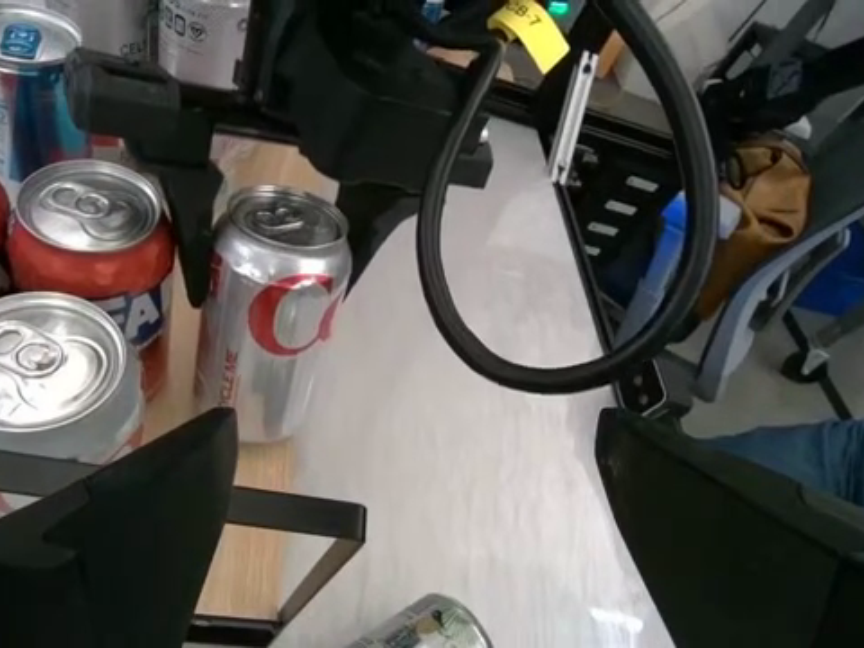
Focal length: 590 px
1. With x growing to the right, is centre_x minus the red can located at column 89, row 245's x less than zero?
no
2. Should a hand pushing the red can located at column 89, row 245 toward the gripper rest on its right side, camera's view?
no
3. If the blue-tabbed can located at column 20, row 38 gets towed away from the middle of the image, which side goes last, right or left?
right
